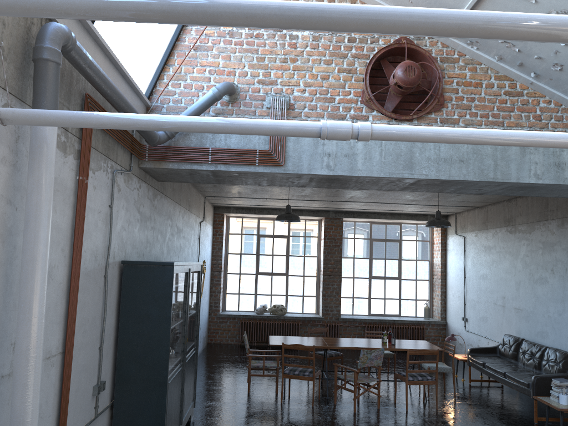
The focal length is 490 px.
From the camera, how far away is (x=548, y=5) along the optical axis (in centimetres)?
493

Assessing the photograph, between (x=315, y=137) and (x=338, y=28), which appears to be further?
(x=315, y=137)

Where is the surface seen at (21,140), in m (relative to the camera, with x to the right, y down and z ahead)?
(-1.69, -0.47, 3.17)

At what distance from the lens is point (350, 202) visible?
40.5ft

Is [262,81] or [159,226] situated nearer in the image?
[262,81]

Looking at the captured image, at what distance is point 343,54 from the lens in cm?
629

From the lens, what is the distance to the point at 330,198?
11.8 meters

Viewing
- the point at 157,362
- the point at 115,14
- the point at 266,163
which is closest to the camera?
the point at 115,14

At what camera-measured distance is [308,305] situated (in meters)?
14.9

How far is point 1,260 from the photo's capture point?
2.98 meters

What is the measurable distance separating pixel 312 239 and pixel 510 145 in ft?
40.3

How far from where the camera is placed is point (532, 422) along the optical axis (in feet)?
25.0

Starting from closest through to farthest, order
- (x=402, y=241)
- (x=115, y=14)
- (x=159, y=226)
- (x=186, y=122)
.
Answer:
(x=115, y=14) → (x=186, y=122) → (x=159, y=226) → (x=402, y=241)

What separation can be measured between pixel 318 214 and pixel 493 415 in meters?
7.49

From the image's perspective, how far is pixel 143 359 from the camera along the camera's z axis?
17.1ft

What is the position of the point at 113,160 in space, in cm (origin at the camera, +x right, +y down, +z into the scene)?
(-174, -53, 502)

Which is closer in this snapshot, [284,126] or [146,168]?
[284,126]

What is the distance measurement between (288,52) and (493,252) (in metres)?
7.60

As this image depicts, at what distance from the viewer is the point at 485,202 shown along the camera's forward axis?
37.3 feet

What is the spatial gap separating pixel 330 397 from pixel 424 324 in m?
6.37

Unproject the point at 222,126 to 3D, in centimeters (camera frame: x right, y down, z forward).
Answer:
(-35, -49, 279)

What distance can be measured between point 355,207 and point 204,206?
4106 mm

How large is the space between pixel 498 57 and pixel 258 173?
10.8 ft
